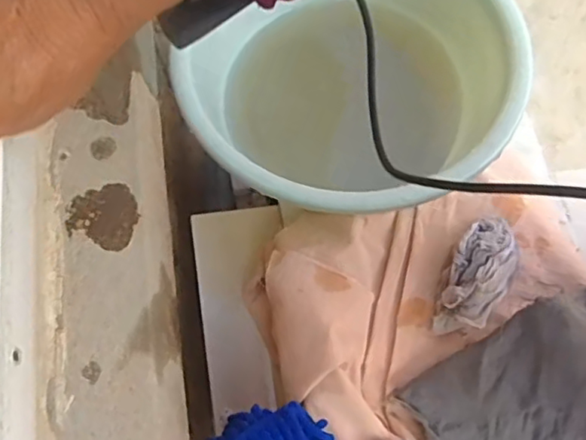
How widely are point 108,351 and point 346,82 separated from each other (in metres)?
0.404

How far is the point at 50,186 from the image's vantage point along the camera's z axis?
349 millimetres

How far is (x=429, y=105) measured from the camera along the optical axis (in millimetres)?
668

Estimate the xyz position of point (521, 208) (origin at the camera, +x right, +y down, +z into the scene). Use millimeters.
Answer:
(232, -12, 614)

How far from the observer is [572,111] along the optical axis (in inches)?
53.31

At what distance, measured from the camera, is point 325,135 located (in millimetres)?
652

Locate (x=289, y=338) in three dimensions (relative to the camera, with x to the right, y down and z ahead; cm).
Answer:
(-0.3, 10.3, 52.5)

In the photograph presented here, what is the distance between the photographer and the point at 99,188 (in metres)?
0.349

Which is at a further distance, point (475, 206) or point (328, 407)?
point (475, 206)

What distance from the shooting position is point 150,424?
1.008ft

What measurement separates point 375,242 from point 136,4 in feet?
1.282

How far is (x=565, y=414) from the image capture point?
50.5 centimetres

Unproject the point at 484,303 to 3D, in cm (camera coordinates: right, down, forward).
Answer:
(17.1, 7.4, 53.8)

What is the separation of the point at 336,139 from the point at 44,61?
0.421 m

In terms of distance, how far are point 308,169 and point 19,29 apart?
0.429 meters

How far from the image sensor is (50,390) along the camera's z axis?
311 millimetres

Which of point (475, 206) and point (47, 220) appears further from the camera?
point (475, 206)

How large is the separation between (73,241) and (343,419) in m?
0.279

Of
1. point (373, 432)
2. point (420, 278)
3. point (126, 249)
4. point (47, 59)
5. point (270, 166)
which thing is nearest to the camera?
point (47, 59)

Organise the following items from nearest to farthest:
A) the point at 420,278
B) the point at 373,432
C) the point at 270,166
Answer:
1. the point at 373,432
2. the point at 420,278
3. the point at 270,166

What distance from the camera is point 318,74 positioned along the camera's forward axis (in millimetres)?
625

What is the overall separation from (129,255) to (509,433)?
0.374 metres

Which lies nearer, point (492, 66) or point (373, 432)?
point (373, 432)
